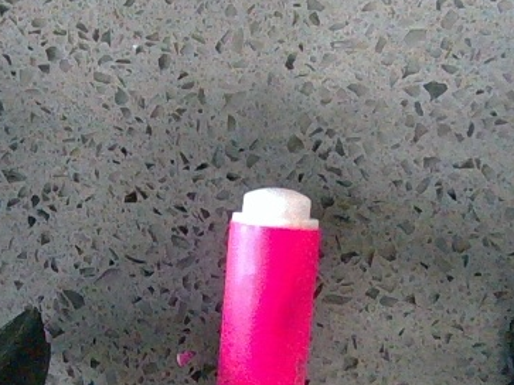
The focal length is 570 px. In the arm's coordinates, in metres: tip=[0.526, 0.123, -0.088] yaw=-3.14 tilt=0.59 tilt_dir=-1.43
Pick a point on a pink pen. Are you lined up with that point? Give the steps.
Pink pen: at (272, 245)
Going straight down, the gripper lands at: (266, 328)
Gap right in the image ~ 0.001 m
Gap up in the image ~ 0.015 m
Image right, in the arm's axes = (cos(yaw), sin(yaw)) = (cos(-3.14), sin(-3.14)) = (-1.000, -0.002)
Image up, in the arm's axes = (-sin(yaw), cos(yaw)) = (0.002, -1.000)
Move = gap right * image right + gap up * image up = 0.001 * (-1.000, -0.002) + 0.015 * (0.002, -1.000) = (-0.001, -0.015) m
Target = tip + move = (0.526, 0.123) + (-0.001, -0.015) = (0.525, 0.108) m
Length of the move = sqrt((-0.001)**2 + (-0.015)**2) = 0.015 m
Lined up (within 0.02 m)? 0.015 < 0.02, so yes
